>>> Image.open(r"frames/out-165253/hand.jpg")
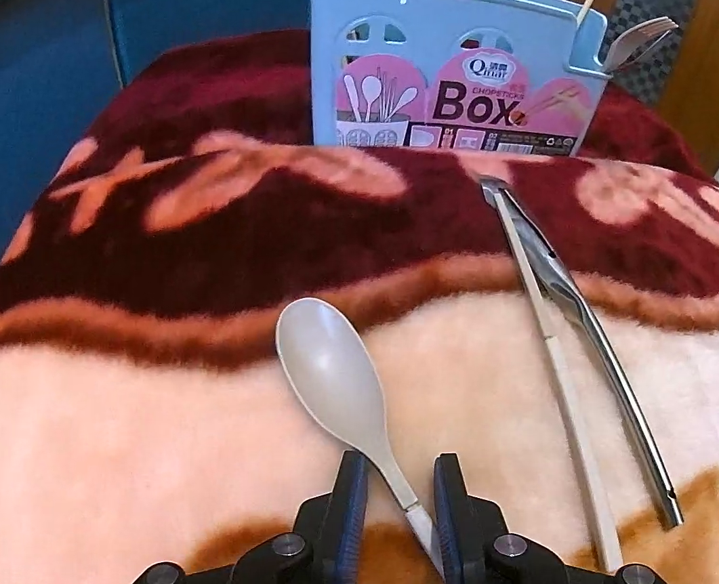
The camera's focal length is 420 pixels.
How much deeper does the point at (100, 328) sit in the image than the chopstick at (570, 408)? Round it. 3 cm
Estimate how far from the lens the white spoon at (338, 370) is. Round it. 13 cm
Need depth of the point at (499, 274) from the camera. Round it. 17 cm
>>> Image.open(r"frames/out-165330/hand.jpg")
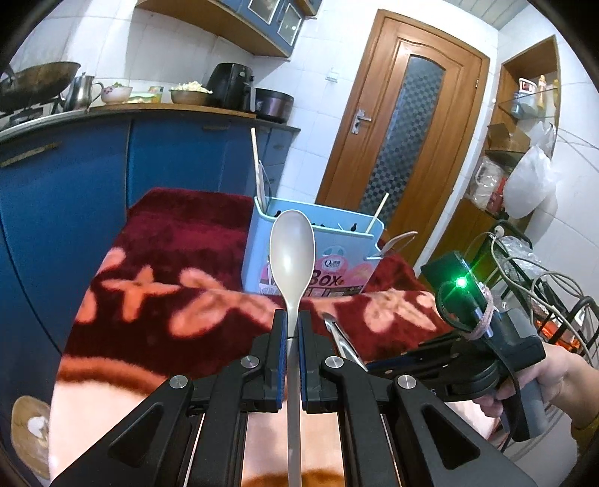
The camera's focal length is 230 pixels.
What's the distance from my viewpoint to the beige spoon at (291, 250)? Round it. 14 cm
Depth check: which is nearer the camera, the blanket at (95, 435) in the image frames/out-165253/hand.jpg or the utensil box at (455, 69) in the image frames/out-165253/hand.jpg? the blanket
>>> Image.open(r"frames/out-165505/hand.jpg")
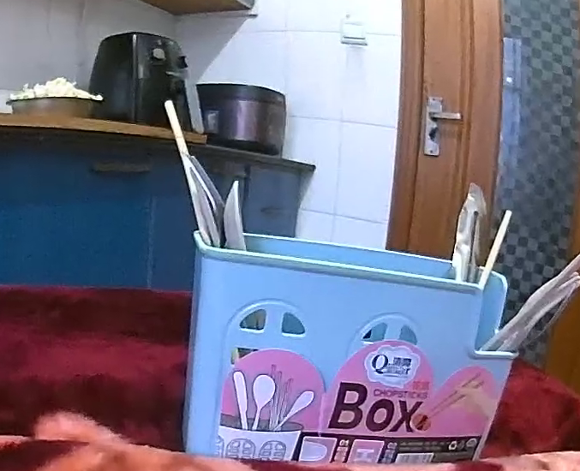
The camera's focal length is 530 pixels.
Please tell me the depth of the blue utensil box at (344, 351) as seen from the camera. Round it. 25 cm
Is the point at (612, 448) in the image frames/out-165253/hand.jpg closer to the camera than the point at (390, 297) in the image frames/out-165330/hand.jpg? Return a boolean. true
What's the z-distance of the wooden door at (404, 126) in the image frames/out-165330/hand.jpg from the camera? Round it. 122 cm
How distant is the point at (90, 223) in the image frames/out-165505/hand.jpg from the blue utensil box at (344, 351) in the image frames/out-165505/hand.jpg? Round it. 68 cm
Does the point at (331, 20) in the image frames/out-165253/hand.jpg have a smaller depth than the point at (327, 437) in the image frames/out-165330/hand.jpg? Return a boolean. false
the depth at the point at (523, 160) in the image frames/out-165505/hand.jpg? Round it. 146 cm
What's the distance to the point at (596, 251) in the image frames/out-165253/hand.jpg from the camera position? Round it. 19 cm
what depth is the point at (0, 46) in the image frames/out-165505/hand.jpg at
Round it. 115 cm
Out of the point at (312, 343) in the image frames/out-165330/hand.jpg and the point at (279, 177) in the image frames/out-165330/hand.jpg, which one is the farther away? the point at (279, 177) in the image frames/out-165330/hand.jpg
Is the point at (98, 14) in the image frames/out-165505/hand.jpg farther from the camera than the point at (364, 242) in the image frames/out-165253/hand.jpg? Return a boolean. true
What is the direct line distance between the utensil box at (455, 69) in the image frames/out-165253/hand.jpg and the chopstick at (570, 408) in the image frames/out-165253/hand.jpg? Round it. 19 cm
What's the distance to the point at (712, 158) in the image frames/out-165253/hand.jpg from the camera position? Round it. 105 cm
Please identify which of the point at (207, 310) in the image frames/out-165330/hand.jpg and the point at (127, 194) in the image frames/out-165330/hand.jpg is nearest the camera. the point at (207, 310) in the image frames/out-165330/hand.jpg
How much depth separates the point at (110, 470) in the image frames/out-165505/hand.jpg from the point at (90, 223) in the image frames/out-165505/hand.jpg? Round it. 62 cm
